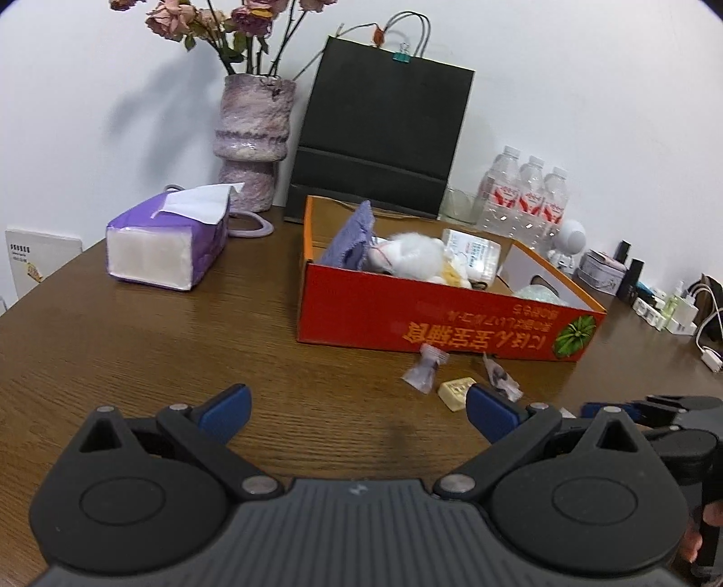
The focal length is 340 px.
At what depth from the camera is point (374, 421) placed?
214mm

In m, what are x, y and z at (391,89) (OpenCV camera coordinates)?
(0.052, -0.343, 0.460)

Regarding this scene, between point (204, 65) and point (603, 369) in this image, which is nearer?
point (603, 369)

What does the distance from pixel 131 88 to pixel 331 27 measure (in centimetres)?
45.0

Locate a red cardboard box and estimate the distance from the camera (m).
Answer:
(433,312), 0.265 m

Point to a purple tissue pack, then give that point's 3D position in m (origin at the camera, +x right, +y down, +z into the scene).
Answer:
[169,239], at (-0.171, -0.058, 0.266)

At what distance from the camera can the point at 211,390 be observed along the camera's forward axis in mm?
204

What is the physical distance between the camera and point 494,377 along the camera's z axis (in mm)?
271

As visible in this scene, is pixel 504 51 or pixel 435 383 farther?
pixel 504 51

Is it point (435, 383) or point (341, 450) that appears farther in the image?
point (435, 383)

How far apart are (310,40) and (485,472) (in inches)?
27.18

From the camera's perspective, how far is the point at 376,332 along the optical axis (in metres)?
0.271

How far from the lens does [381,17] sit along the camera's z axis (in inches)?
18.32

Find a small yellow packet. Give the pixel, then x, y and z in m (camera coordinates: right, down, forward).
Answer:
[455,390], at (0.072, 0.065, 0.239)

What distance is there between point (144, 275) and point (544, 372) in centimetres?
41.3

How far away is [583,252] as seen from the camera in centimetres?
70.5

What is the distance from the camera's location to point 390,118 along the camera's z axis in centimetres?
48.0

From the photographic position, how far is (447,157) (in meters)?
0.498

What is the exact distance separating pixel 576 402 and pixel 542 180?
502 millimetres

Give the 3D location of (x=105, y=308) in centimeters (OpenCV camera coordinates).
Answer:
(-23.0, 0.4, 24.2)

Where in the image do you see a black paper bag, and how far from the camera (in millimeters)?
[379,130], 489 millimeters
